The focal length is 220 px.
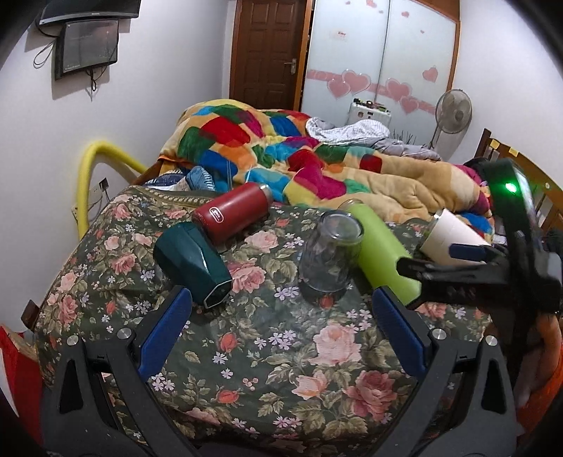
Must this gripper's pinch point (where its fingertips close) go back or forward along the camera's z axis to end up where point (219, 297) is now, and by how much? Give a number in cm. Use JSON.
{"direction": "forward", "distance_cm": 9.4}

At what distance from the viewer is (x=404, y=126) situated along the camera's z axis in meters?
1.776

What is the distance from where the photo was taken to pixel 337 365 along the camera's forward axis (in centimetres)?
19.3

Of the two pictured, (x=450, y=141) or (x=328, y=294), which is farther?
(x=450, y=141)

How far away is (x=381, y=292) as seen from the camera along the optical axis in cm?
10.1

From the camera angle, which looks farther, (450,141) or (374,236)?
(450,141)

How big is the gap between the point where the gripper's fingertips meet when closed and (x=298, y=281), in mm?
147

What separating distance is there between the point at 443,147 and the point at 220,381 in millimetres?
2487

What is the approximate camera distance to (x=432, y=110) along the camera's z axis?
1583 mm

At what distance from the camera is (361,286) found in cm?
26.9

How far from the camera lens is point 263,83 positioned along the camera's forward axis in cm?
225.9

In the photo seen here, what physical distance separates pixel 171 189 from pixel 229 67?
247.8 cm

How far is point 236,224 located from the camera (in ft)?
0.973

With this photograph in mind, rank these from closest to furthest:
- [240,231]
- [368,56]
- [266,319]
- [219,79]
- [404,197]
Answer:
1. [266,319]
2. [240,231]
3. [404,197]
4. [368,56]
5. [219,79]

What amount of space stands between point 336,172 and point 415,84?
184.3 cm

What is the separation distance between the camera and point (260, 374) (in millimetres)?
182

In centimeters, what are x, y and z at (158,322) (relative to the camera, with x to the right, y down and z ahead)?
(-5.3, 4.1, 7.5)

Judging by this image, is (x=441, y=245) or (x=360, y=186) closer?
(x=441, y=245)

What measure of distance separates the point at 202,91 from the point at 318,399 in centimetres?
252.7

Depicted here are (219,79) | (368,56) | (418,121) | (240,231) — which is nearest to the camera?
(240,231)

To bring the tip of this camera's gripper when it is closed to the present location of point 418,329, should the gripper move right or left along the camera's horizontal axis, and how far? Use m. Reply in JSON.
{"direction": "right", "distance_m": 0.057}

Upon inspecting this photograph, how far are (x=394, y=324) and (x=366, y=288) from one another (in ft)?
0.653

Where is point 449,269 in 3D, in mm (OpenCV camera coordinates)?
(127, 32, 125)

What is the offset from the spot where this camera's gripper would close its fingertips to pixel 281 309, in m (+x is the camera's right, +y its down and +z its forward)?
(0.000, 0.062, 0.111)

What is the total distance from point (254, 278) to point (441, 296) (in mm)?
215

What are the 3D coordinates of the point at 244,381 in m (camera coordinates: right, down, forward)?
(-0.038, 0.156, 0.176)

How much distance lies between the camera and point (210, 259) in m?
0.224
